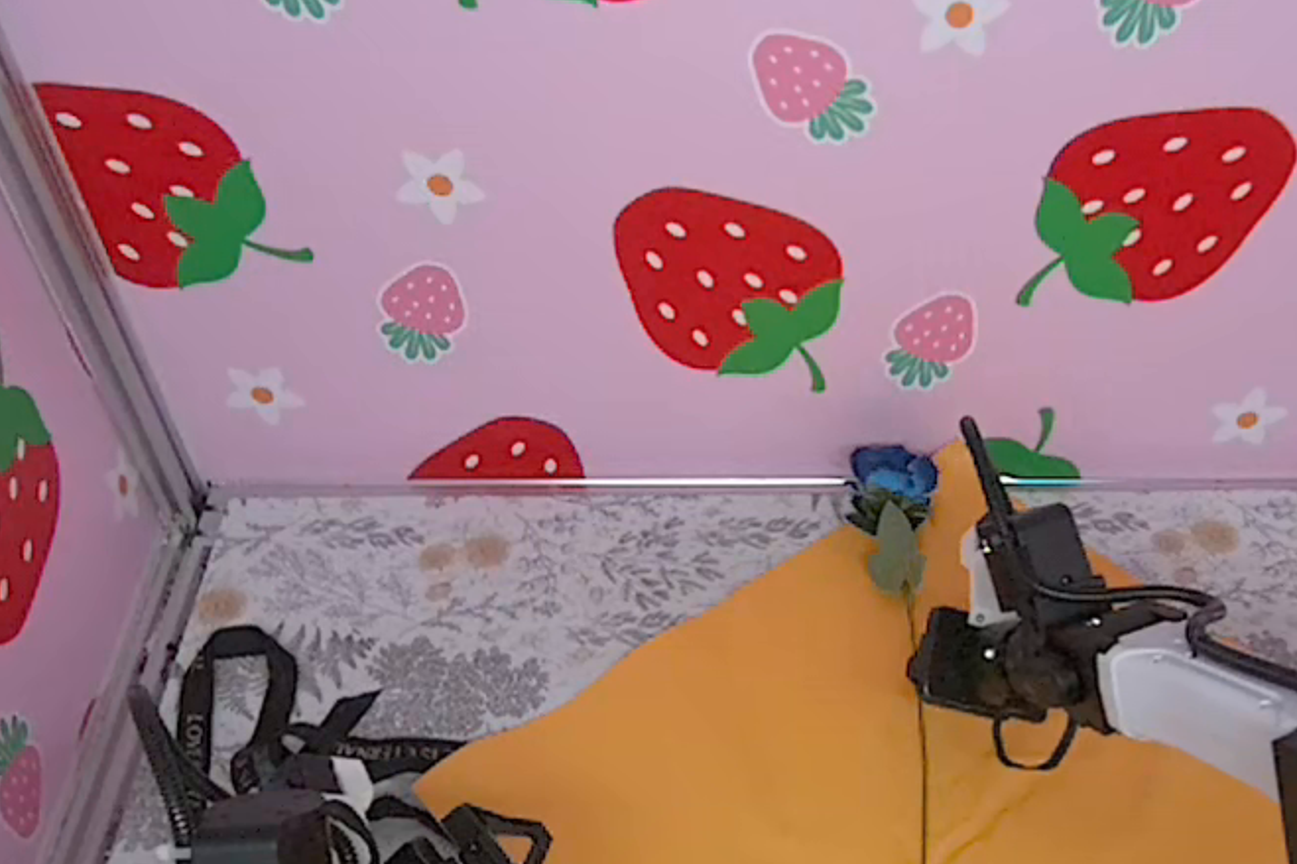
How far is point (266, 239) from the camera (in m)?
1.099
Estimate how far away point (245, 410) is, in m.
1.210
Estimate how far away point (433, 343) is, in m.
1.170
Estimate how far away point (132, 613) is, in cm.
121.7
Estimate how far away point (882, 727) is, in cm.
108.7
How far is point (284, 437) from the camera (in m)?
1.243
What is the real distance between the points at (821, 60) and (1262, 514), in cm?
54.1
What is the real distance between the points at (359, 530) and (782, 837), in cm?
47.3
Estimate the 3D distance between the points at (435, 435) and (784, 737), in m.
0.422
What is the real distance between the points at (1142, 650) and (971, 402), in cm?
46.7
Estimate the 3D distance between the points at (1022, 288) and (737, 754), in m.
0.428
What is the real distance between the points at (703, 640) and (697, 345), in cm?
24.2
